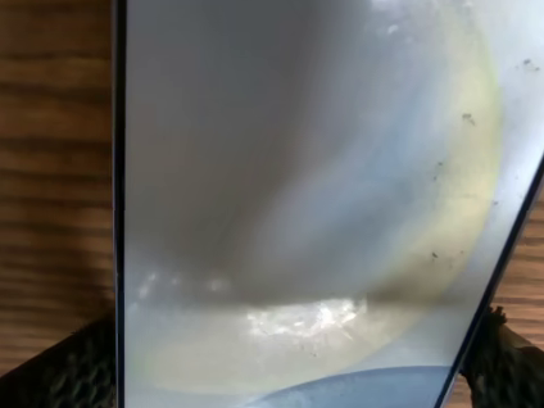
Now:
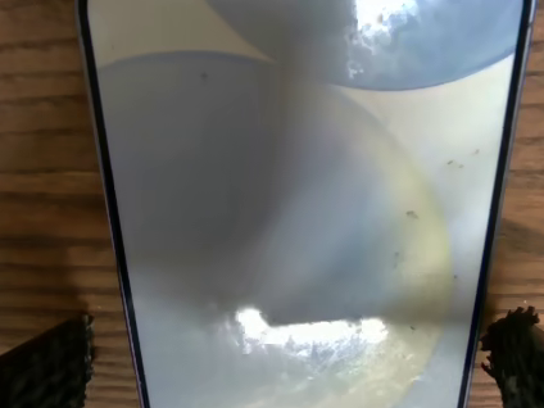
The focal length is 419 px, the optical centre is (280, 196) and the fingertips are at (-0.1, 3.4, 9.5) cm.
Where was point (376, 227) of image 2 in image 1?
[425, 131]
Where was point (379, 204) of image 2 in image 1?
[435, 101]
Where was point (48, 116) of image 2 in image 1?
out of view
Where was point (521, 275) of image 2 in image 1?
out of view
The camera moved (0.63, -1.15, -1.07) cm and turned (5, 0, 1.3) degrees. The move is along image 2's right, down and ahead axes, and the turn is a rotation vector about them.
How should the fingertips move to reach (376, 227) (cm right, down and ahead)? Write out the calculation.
Same point in image 1: (425, 131)
Lens distortion: small
With the camera's turn undone = (425, 131) rotated by (-5, 0, -1.3) degrees = (422, 165)
Parallax in y = 165 - 227 = -62 px
Pixels from centre = 165 - 196 = -31 px
Depth = (focal length × move down - pixels from centre × move ahead) / parallax = (419 × (-1.15) - (-31) × (-1.07)) / (-62) = (-481.85 - 33.17) / (-62) = -515.02 / (-62) = 8.3 cm
Right of the camera = (x - centre x) × depth / focal length = (376 - 280) × 8.3 / 419 = 1.9 cm
Down from the camera = (y - centre y) × depth / focal length = (227 - 196) × 8.3 / 419 = 0.6 cm
From the fingertips = (right, down, depth) - fingertips = (1.9, 0.6, 8.3) - (-0.1, 3.4, 9.5) = (2.0, -2.8, -1.2) cm
Is that point where the fingertips would close? no
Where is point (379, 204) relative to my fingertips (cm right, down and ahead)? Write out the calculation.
Same point in image 1: (435, 101)
Lens distortion: small
With the camera's turn undone = (435, 101) rotated by (-5, 0, -1.3) degrees = (431, 135)
Parallax in y = 135 - 204 = -69 px
Pixels from centre = 135 - 196 = -61 px
Depth = (focal length × move down - pixels from centre × move ahead) / parallax = (419 × (-1.15) - (-61) × (-1.07)) / (-69) = (-481.85 - 65.27) / (-69) = -547.12 / (-69) = 7.9 cm
Right of the camera = (x - centre x) × depth / focal length = (379 - 280) × 7.9 / 419 = 1.9 cm
Down from the camera = (y - centre y) × depth / focal length = (204 - 196) × 7.9 / 419 = 0.2 cm
From the fingertips = (right, down, depth) - fingertips = (1.9, 0.2, 7.9) - (-0.1, 3.4, 9.5) = (2.0, -3.2, -1.6) cm
Is that point where the fingertips would close? no
